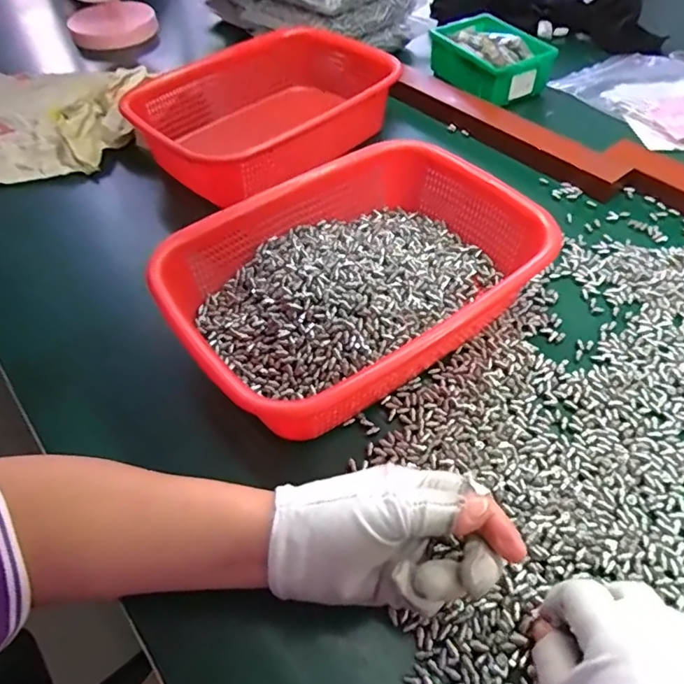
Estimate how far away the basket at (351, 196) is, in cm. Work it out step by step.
Opposite edges: (203, 372), (497, 177)
True span ≈ 28.5 cm
Span in pixels = √((497 − 203)² + (372 − 177)²) = 353 px
Focal length ≈ 520 px
Distance from the camera = focal length × true span ÷ span in pixels = 520 × 28.5 ÷ 353 = 42.0 cm
